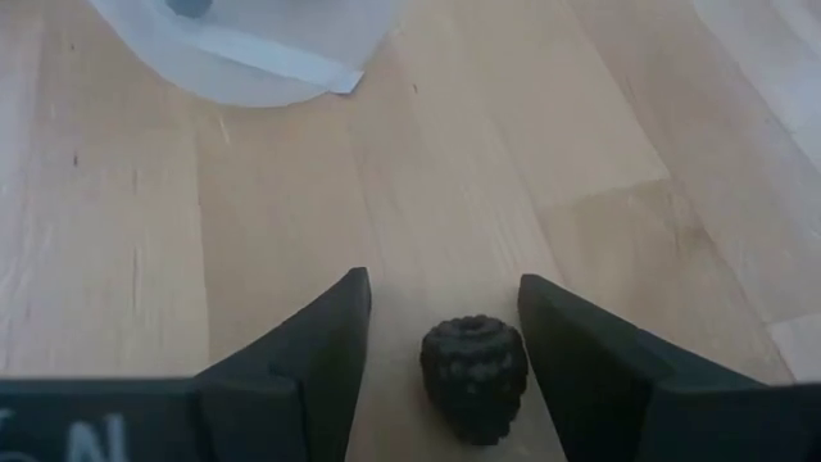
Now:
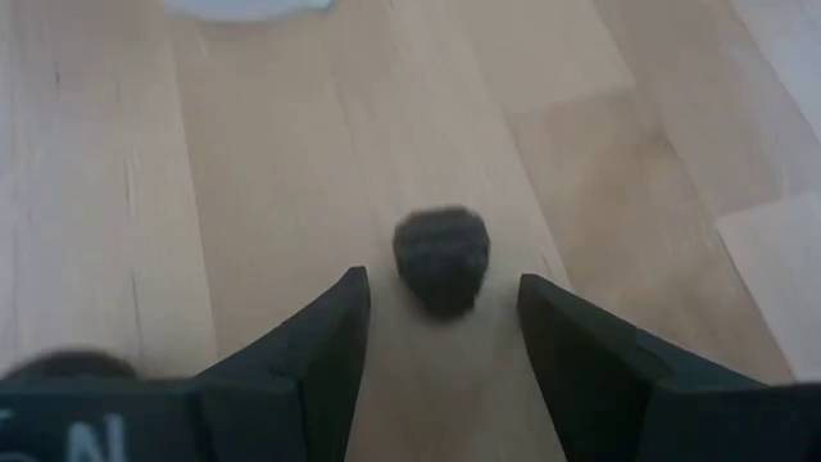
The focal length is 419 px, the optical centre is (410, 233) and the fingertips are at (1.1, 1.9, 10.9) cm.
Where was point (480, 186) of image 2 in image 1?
[505, 271]
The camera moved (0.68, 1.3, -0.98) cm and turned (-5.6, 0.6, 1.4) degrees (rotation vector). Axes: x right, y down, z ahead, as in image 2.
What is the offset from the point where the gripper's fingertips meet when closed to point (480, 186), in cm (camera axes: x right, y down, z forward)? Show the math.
Match in image 1: (505, 271)
Lens distortion: small
Corrected for the turn = (505, 271) rotated by (5.6, -0.6, -1.4) degrees = (500, 228)
Shift in y = 228 - 186 = 42 px
Pixels from centre = 228 - 233 = -5 px
Depth = (focal length * move down - pixels from centre * move ahead) / shift = (419 * 1.3 - (-5) * (-0.98)) / 42 = (544.7 - 4.9) / 42 = 539.8 / 42 = 12.9 cm
Right of the camera = (x - centre x) * depth / focal length = (480 - 410) * 12.9 / 419 = 2.2 cm
Down from the camera = (y - centre y) * depth / focal length = (186 - 233) * 12.9 / 419 = -1.4 cm
From the fingertips = (right, down, depth) - fingertips = (2.2, -1.4, 12.9) - (1.1, 1.9, 10.9) = (1.1, -3.3, 2.0) cm
If I closed now, would that point be between the fingertips? no
